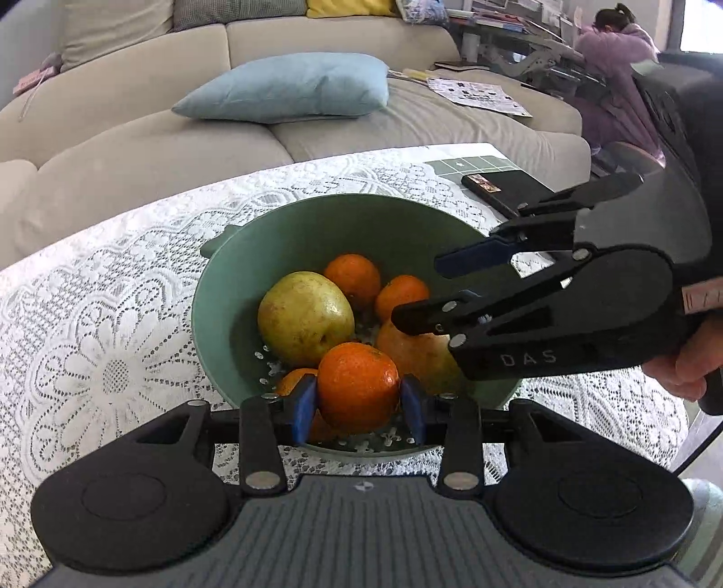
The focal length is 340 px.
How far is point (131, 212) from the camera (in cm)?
37.8
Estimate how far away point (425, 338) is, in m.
0.190
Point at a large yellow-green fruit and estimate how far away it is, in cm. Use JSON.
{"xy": [305, 317], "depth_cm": 19.8}
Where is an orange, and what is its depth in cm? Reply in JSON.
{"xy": [357, 382], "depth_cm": 13.6}
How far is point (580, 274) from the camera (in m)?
0.103
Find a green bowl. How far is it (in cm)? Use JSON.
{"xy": [400, 233], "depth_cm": 25.8}
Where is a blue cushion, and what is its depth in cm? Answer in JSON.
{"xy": [297, 86], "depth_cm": 54.7}
